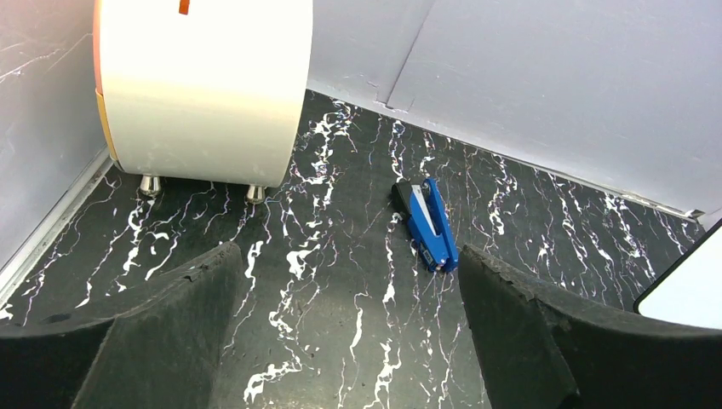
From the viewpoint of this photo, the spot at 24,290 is thirty-six centimetres away.
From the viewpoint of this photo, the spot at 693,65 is fifty-nine centimetres away.
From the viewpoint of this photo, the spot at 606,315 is eight centimetres away.
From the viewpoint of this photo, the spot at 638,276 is sixty-four centimetres away.
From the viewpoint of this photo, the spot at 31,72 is thirty-six centimetres away.
